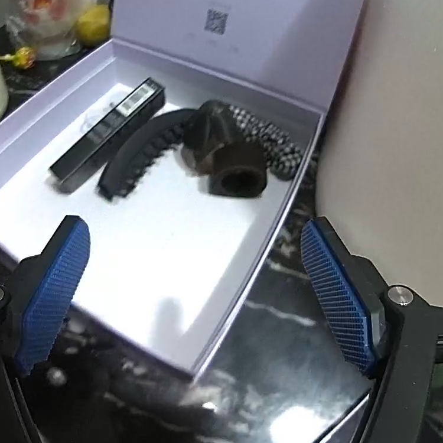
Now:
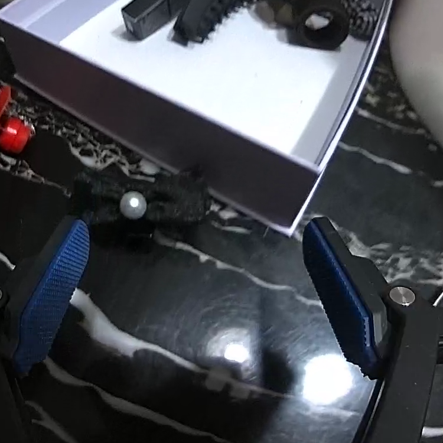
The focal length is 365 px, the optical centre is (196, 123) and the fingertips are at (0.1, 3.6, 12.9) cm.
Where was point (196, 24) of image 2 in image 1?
[118, 183]
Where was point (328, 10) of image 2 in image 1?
[243, 169]
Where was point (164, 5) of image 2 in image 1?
[88, 162]
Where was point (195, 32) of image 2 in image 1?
[118, 188]
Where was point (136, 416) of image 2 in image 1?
out of view
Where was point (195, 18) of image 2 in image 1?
[115, 180]
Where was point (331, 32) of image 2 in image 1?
[250, 182]
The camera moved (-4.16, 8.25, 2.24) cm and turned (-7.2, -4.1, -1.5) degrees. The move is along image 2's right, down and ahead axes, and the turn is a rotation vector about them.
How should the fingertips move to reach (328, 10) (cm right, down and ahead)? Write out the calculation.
In image 1: (243, 169)
Lens distortion: too large to triangulate
Depth ~ 24.4 cm
Right of the camera ~ 9.6 cm
Down from the camera ~ -8.2 cm
From the fingertips = (right, down, depth) - fingertips = (9.6, -8.2, 24.4) - (0.1, 3.6, 12.9) = (9.5, -11.8, 11.5) cm
Is that point where the fingertips would close? no
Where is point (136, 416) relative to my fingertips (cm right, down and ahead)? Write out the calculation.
In image 1: out of view, so can't triangulate
Depth ~ 12.1 cm
Right of the camera ~ -2.7 cm
Down from the camera ~ 13.0 cm
From the fingertips = (right, down, depth) - fingertips = (-2.7, 13.0, 12.1) - (0.1, 3.6, 12.9) = (-2.8, 9.4, -0.8) cm
Is that point where the fingertips would close? no
